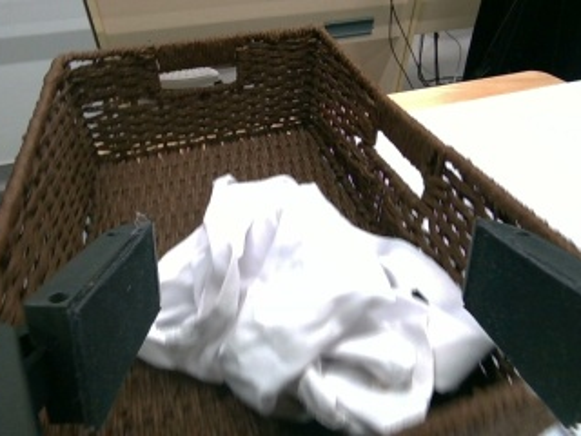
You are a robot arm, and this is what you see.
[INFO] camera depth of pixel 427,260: 265 millimeters
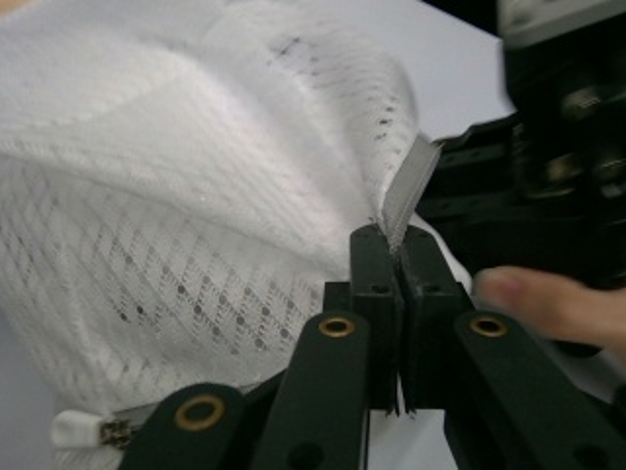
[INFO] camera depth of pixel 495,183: 157 millimeters
